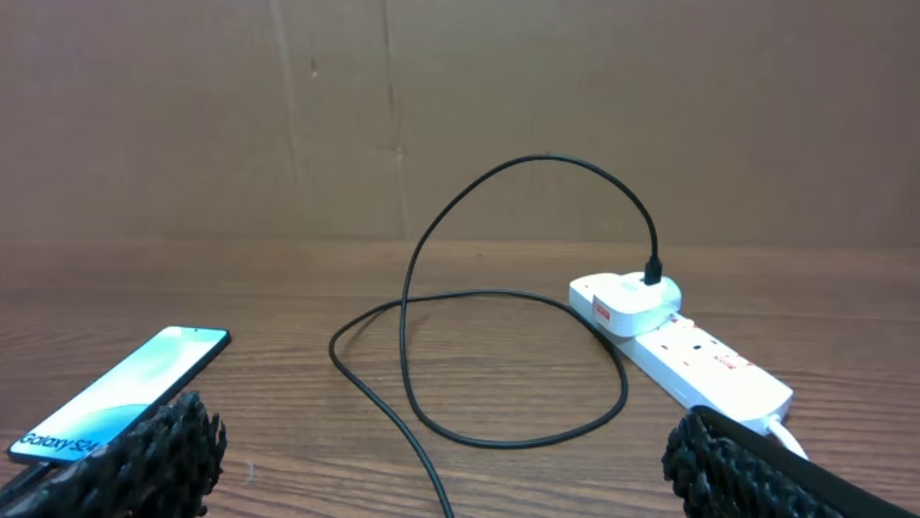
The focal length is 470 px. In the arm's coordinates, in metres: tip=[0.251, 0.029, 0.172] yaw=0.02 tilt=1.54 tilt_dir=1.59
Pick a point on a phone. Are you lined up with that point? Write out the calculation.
Phone: pixel (151, 374)
Going straight down, the gripper lands: below the image
Offset right in the image ≈ -0.270 m
Offset up in the image ≈ 0.239 m
Image right, in the arm's axes = (cos(yaw), sin(yaw)) = (cos(0.02), sin(0.02)) = (1.000, 0.020)
Image up, in the arm's axes = (-sin(yaw), cos(yaw)) = (-0.020, 1.000)
Move = offset right * image right + offset up * image up = -0.270 * (1.000, 0.020) + 0.239 * (-0.020, 1.000) = (-0.275, 0.234) m
New position = tip + move = (0.251, 0.029) + (-0.275, 0.234) = (-0.024, 0.263) m
Length of the move = sqrt((-0.275)^2 + 0.234^2) = 0.361 m
Lined up (within 0.02 m)? 0.361 >= 0.02, so no
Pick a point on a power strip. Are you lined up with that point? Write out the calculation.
Power strip: pixel (692, 364)
Going straight down, the gripper lands: below the image
Offset right in the image ≈ 0.170 m
Offset up in the image ≈ 0.210 m
Image right, in the arm's axes = (cos(yaw), sin(yaw)) = (cos(0.02), sin(0.02)) = (1.000, 0.020)
Image up, in the arm's axes = (-sin(yaw), cos(yaw)) = (-0.020, 1.000)
Move = offset right * image right + offset up * image up = 0.170 * (1.000, 0.020) + 0.210 * (-0.020, 1.000) = (0.166, 0.213) m
New position = tip + move = (0.251, 0.029) + (0.166, 0.213) = (0.417, 0.242) m
Length of the move = sqrt(0.166^2 + 0.213^2) = 0.270 m
Lined up (within 0.02 m)? 0.270 >= 0.02, so no
